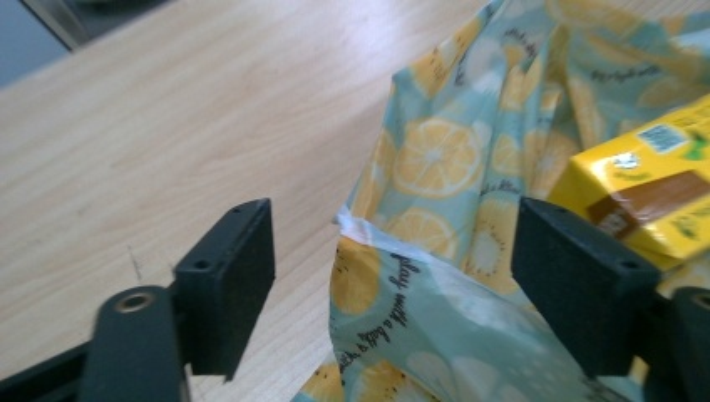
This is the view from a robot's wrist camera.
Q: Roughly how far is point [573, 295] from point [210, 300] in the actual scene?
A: Approx. 0.073 m
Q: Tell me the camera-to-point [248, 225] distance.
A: Approx. 0.086 m
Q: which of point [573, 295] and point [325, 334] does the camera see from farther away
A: Point [325, 334]
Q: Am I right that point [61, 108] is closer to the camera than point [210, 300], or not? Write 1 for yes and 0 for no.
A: 0
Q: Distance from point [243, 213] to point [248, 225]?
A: Approx. 0.006 m
